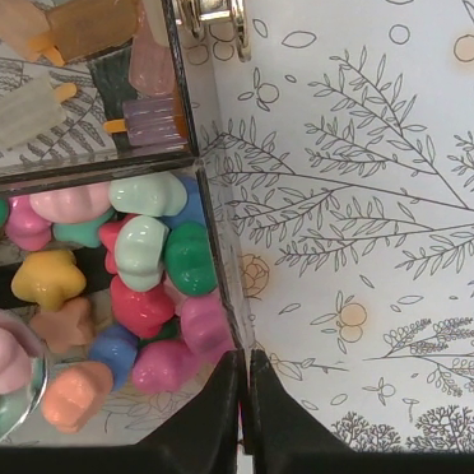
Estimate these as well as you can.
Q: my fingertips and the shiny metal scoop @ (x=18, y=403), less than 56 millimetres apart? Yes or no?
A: No.
